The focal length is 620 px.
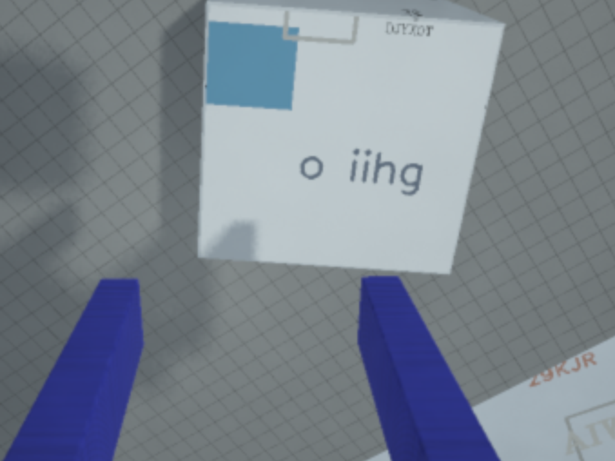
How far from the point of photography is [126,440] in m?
0.291

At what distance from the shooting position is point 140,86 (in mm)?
217

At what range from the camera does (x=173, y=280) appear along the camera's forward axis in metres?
0.254

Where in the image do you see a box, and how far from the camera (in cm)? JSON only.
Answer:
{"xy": [340, 126], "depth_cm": 15.7}

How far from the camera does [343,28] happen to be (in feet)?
0.480

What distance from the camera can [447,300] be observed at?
26.6 centimetres

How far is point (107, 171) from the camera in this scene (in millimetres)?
231

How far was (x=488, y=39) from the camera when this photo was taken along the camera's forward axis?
0.492 ft

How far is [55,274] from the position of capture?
25.0 cm
